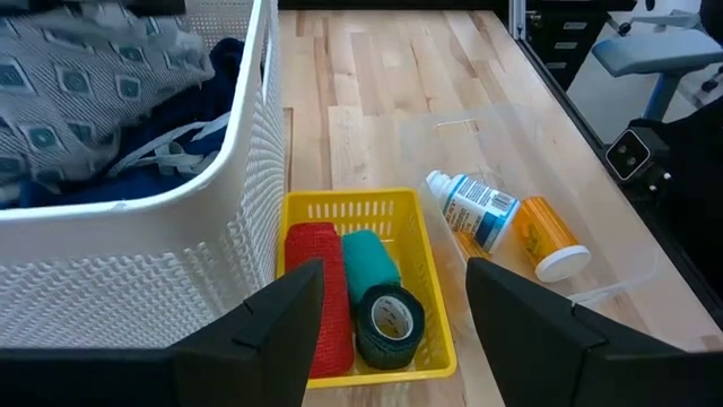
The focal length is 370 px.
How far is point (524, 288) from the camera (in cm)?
8.2
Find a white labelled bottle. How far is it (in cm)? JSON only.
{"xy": [477, 209], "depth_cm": 32.5}
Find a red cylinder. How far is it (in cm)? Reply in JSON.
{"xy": [336, 322], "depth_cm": 25.4}
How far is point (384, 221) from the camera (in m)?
0.343
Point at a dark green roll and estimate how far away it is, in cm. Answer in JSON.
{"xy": [388, 326], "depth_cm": 26.3}
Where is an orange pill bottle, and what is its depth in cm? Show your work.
Location: (548, 239)
Edge pixels: (526, 256), (565, 224)
Size in pixels = sqrt((565 - 526)^2 + (256 - 224)^2) = 50 px
True size: about 4.6 cm
Depth = focal length * true size / size in pixels = 370 * 4.6 / 50 = 34.0 cm
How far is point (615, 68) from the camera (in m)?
0.579
